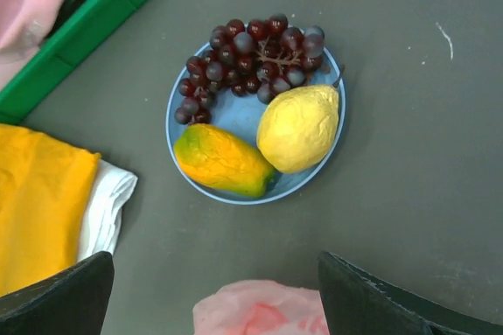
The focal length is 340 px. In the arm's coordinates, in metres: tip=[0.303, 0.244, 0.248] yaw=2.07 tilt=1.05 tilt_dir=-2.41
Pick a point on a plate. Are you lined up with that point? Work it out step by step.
Plate: at (237, 115)
Where the gripper would land if lowered straight down: (298, 259)
Offset right in the image ~ -0.065 m
Offset up in the image ~ 0.164 m
Image right, in the arm's axes = (cos(yaw), sin(yaw)) = (cos(2.07), sin(2.07)) = (-0.479, 0.878)
Image up, in the arm's axes = (-sin(yaw), cos(yaw)) = (-0.878, -0.479)
Move = offset right * image right + offset up * image up = -0.065 * (-0.479, 0.878) + 0.164 * (-0.878, -0.479) = (-0.113, -0.136) m
Target = tip + move = (0.303, 0.244) + (-0.113, -0.136) = (0.190, 0.108) m
Distance to move = sqrt((-0.113)**2 + (-0.136)**2) = 0.177 m
Lined up (within 0.02 m)? 0.177 >= 0.02, so no
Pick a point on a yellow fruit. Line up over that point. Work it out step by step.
Yellow fruit: at (214, 157)
Where the gripper would land if lowered straight down: (298, 259)
Offset right in the image ~ -0.069 m
Offset up in the image ~ 0.098 m
Image right, in the arm's axes = (cos(yaw), sin(yaw)) = (cos(2.07), sin(2.07)) = (-0.479, 0.878)
Image up, in the arm's axes = (-sin(yaw), cos(yaw)) = (-0.878, -0.479)
Move = offset right * image right + offset up * image up = -0.069 * (-0.479, 0.878) + 0.098 * (-0.878, -0.479) = (-0.053, -0.108) m
Target = tip + move = (0.303, 0.244) + (-0.053, -0.108) = (0.250, 0.136) m
Distance to move = sqrt((-0.053)**2 + (-0.108)**2) = 0.120 m
Lined up already (within 0.02 m)? 0.120 >= 0.02, so no
